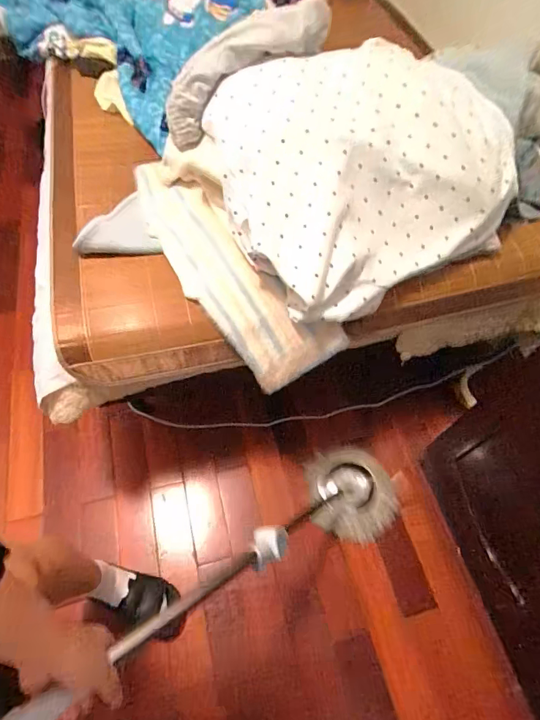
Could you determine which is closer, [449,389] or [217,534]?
[217,534]

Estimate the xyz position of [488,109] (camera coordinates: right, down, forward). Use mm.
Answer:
(440, -504, 829)

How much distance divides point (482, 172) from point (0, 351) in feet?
4.636

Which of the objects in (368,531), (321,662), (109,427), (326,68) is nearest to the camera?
(326,68)

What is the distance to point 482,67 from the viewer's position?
1.024m

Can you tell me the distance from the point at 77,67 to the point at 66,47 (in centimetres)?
8.7

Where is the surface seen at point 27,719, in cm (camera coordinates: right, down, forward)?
(-20.8, 30.9, 35.4)

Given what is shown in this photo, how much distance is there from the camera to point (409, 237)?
0.829 metres

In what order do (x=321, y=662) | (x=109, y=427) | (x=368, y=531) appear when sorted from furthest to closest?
(x=109, y=427)
(x=368, y=531)
(x=321, y=662)

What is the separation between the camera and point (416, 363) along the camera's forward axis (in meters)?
1.245

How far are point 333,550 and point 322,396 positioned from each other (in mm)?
445

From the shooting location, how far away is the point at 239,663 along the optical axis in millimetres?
1010

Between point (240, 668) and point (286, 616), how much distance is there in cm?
17.4

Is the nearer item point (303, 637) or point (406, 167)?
point (406, 167)

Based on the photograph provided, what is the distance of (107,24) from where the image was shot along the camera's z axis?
121.5 centimetres

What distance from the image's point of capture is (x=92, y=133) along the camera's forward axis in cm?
106.6

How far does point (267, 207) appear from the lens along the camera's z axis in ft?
2.397

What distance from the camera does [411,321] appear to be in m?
0.900

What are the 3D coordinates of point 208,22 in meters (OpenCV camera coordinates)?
(-0.193, -1.061, 1.296)

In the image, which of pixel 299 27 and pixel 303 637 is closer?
pixel 299 27

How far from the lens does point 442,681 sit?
104.9 cm

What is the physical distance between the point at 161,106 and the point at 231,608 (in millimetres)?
1266

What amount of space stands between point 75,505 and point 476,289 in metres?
1.145
